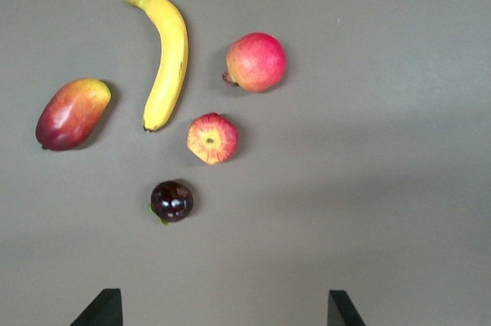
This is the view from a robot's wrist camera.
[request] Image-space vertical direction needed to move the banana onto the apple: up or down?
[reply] down
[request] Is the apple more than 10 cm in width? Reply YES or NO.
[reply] NO
